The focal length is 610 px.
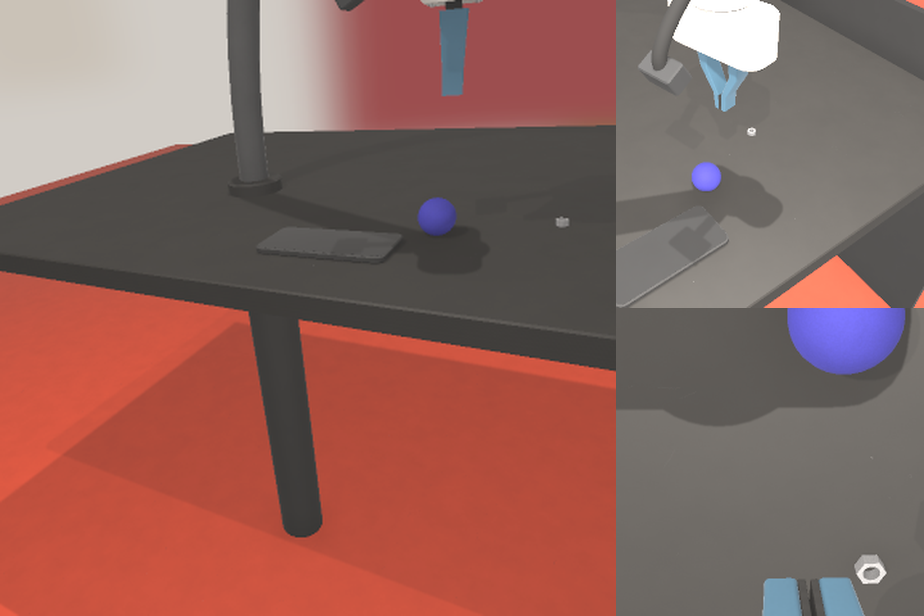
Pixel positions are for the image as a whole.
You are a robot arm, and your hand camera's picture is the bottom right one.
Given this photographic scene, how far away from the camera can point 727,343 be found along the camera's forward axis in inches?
9.92

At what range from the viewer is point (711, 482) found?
11.31 inches

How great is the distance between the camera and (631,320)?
244 mm

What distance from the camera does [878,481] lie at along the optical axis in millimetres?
292

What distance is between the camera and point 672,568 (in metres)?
0.313

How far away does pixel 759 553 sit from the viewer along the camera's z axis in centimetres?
31.1

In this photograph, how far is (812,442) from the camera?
0.279 meters

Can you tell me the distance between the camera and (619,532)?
0.299 m
